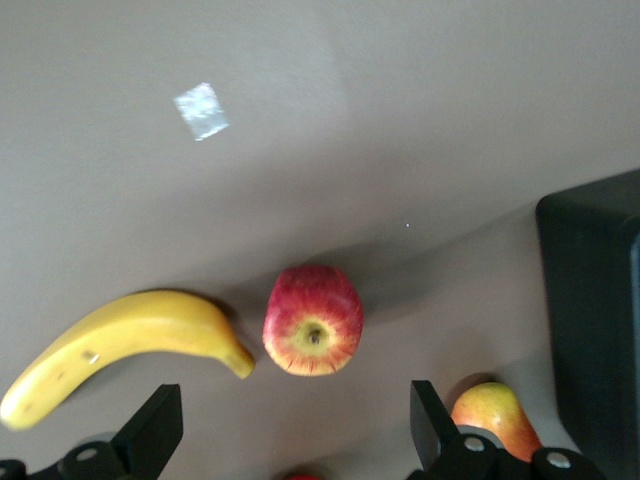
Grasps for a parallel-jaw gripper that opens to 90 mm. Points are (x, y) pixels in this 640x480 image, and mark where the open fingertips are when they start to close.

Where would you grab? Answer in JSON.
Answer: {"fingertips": [[249, 315], [374, 308]]}

